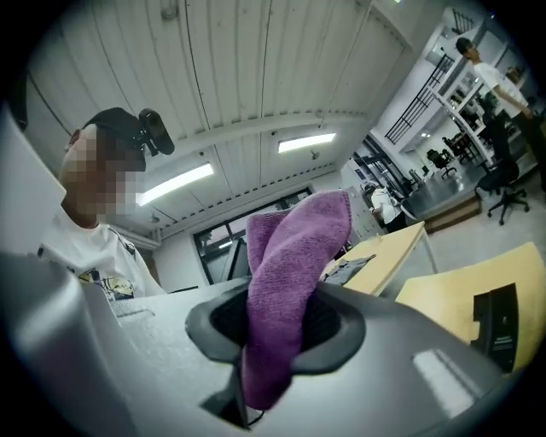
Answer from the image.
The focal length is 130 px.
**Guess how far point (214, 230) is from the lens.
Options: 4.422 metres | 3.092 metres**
3.092 metres

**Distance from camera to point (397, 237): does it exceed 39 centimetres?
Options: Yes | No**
Yes

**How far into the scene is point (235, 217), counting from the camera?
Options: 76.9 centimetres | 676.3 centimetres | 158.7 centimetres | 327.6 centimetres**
327.6 centimetres

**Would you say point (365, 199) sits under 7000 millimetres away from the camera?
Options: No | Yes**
Yes

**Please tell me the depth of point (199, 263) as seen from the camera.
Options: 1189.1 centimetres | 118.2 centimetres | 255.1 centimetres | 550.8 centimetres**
255.1 centimetres

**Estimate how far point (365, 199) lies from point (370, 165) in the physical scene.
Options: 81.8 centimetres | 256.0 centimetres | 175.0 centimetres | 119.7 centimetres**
256.0 centimetres

